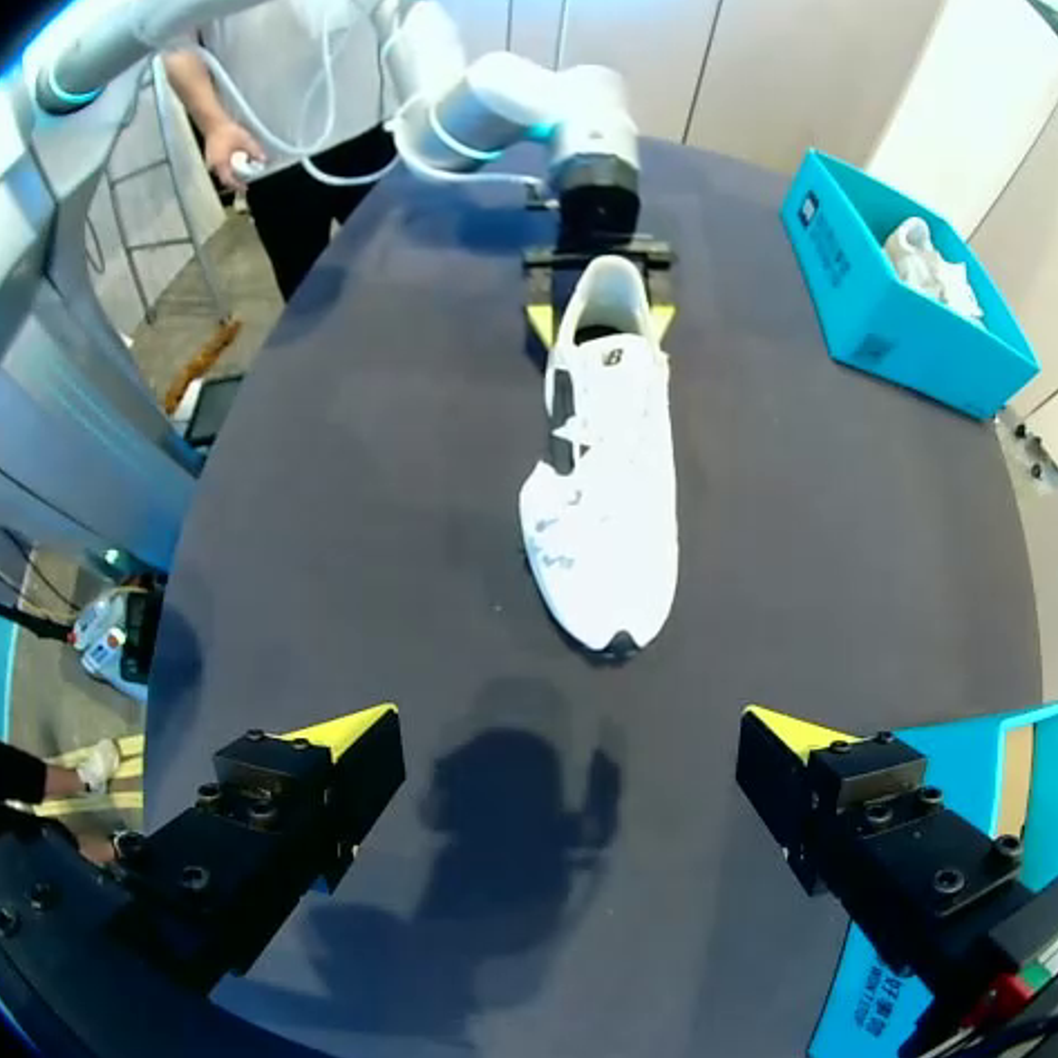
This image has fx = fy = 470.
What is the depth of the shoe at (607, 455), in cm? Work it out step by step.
Physical span ~ 8.9 cm
Endpoints: (542, 459), (671, 453)
Span in the image = sqrt((671 - 542)**2 + (459 - 453)**2) = 129 px
Depth = focal length * physical span / span in the image = 470 * 8.9 / 129 = 32.4 cm
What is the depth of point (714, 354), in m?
0.442
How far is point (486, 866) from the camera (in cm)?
27.3
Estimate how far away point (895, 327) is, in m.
0.387
